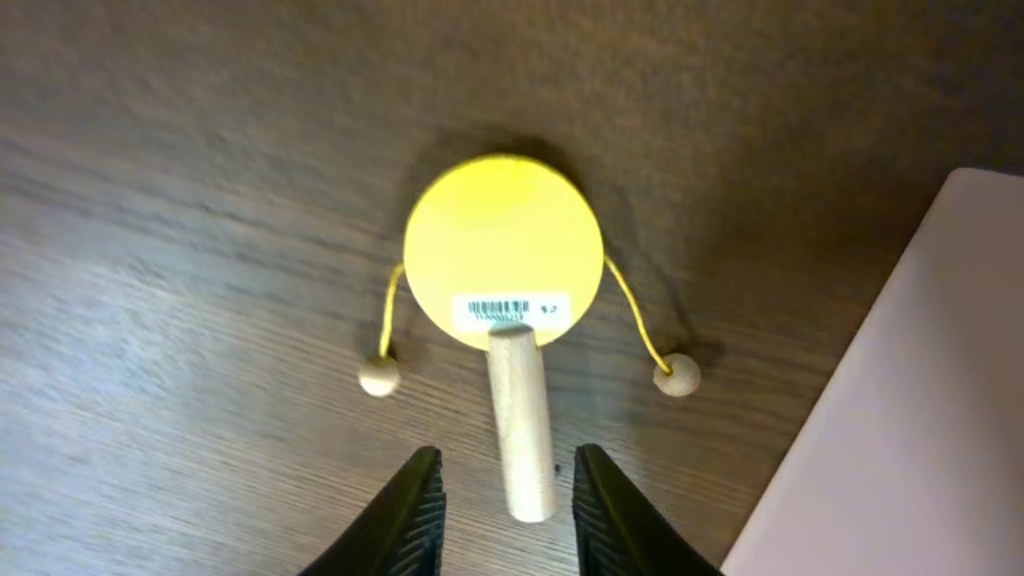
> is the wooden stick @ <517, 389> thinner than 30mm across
Yes.
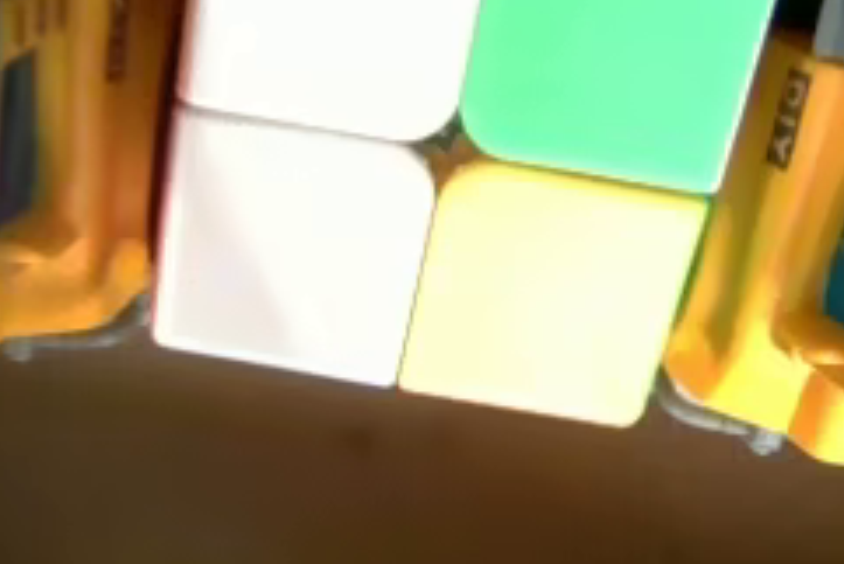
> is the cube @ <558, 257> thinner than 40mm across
Yes.
